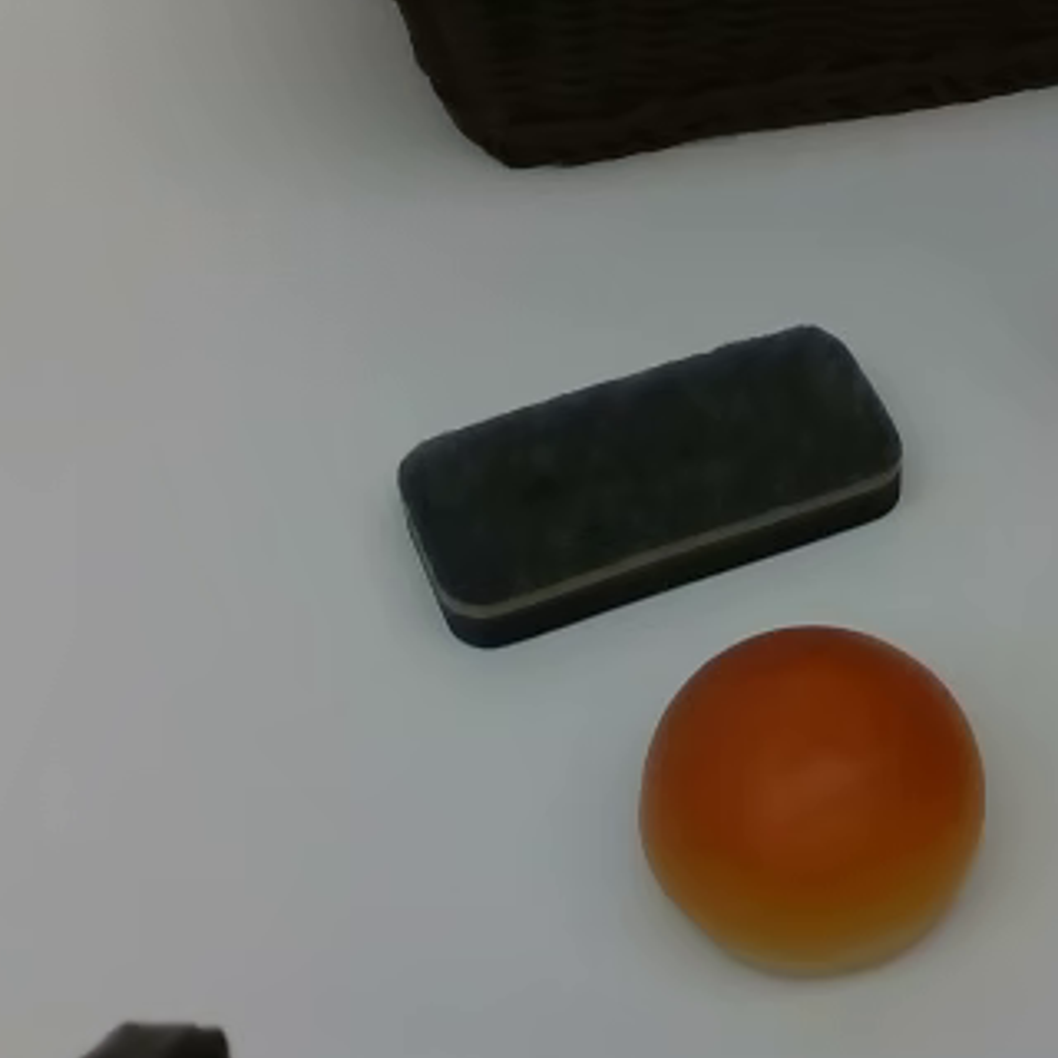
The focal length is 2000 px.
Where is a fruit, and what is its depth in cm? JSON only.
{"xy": [814, 791], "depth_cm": 33.8}
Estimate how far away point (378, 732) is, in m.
0.40
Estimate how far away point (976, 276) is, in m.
0.49
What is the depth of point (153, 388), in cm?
45.8
